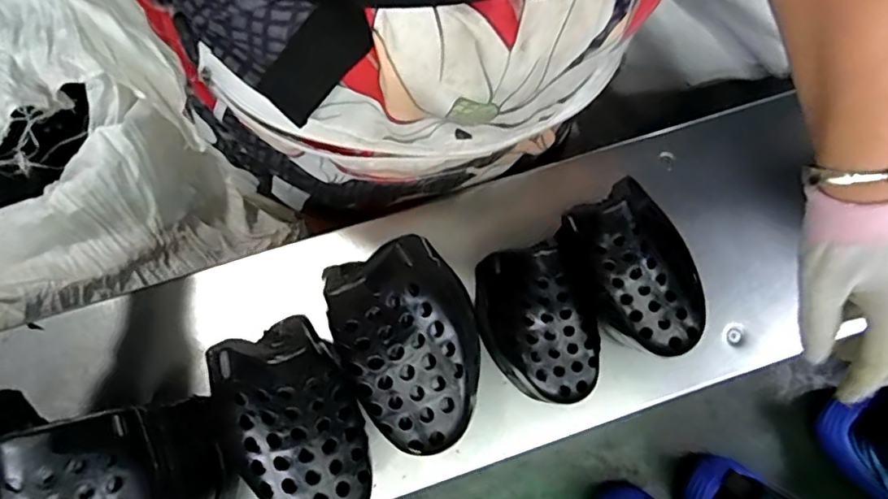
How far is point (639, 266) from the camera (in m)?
0.370
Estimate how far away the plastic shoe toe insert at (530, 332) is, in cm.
45.8
